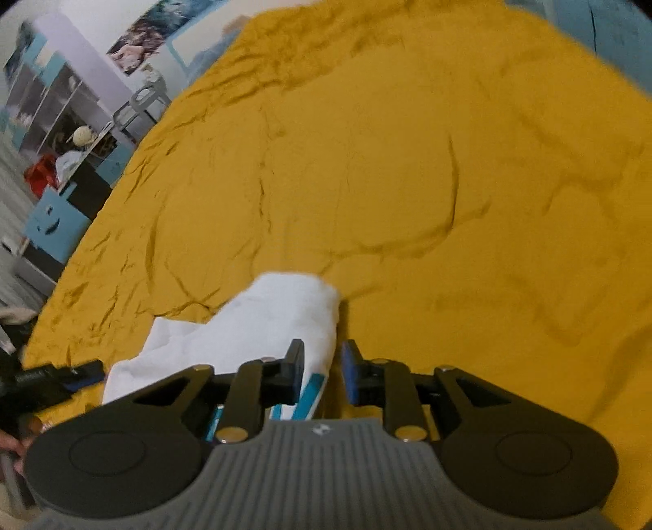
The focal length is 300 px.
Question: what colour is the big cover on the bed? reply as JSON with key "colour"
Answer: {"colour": "mustard yellow"}

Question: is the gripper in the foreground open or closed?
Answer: open slightly, gap between the jaws

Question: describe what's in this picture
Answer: A black two-jaw gripper is in front of a piece of cloth on a wrinkled bed cover, with a cluttered desk and shelves in the background.

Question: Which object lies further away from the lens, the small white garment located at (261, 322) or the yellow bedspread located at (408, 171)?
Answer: I'd go with the yellow bedspread.

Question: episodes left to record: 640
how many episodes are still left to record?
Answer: There are 640 episodes left to record.

